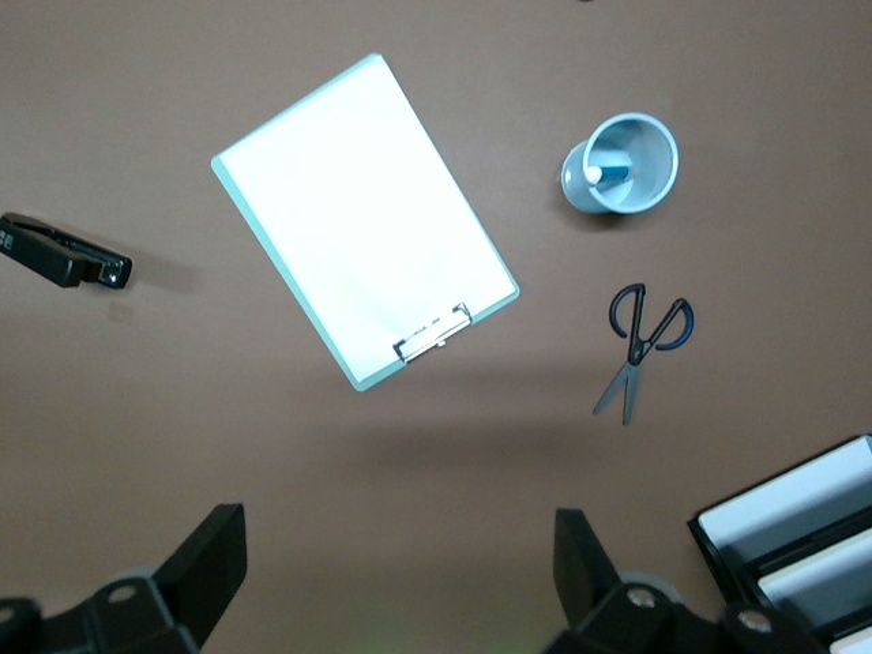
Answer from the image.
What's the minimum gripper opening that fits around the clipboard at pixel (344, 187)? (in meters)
0.221
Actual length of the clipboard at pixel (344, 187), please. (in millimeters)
310
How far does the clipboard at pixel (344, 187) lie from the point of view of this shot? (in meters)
0.586
